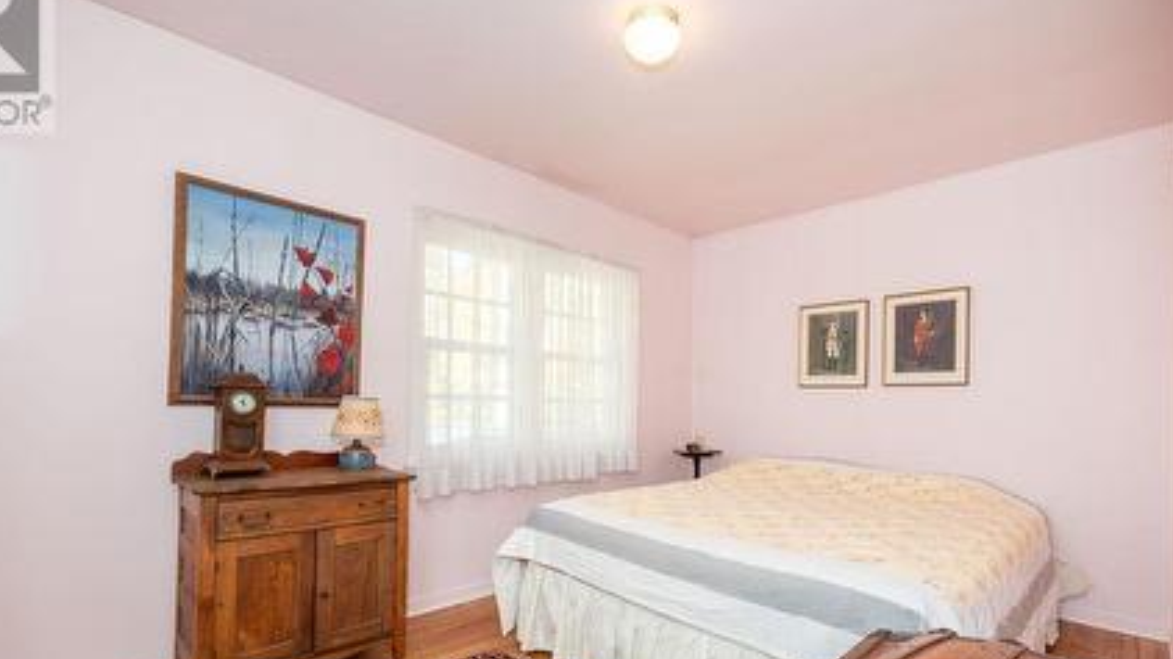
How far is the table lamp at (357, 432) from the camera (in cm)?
247.3
